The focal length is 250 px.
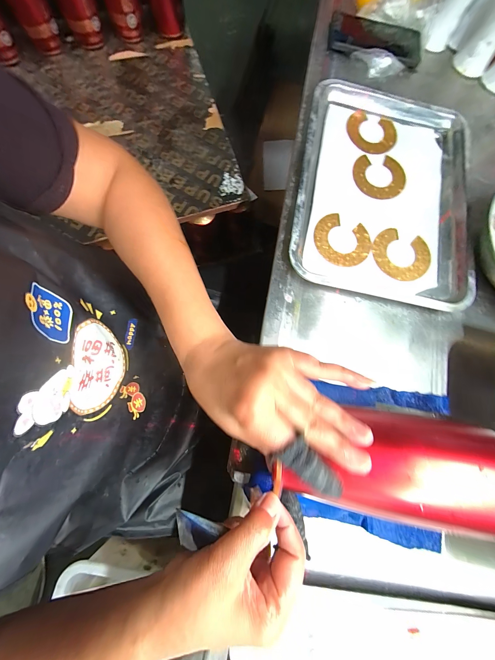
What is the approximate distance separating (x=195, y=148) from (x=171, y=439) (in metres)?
0.579

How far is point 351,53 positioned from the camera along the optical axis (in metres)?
0.429

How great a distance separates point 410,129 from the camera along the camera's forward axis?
16.12 inches

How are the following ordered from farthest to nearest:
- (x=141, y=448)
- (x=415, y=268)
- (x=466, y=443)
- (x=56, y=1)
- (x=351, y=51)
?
(x=56, y=1) > (x=351, y=51) > (x=415, y=268) > (x=141, y=448) > (x=466, y=443)

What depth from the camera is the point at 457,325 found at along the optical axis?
34.7 centimetres

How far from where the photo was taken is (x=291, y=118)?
1.033 meters

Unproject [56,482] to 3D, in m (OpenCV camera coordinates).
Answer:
(-0.145, 0.115, 0.188)

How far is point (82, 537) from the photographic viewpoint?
0.856ft

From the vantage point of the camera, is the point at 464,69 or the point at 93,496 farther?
the point at 464,69

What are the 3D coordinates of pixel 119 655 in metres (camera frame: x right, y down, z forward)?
(-0.084, 0.212, 0.162)

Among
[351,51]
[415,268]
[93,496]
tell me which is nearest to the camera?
[93,496]

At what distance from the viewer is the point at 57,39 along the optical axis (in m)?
0.575

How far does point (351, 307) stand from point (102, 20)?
0.899m

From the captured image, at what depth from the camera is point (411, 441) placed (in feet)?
0.639

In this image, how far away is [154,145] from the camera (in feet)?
1.768

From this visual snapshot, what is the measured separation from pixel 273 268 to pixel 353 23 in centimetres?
51.5

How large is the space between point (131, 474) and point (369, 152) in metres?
0.586

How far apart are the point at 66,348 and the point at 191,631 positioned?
0.682 feet

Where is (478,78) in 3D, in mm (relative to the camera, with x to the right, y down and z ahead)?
(432, -471, 465)

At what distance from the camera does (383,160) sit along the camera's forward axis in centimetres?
38.8

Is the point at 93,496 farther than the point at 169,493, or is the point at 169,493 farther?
the point at 169,493

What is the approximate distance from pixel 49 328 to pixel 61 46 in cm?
83.2
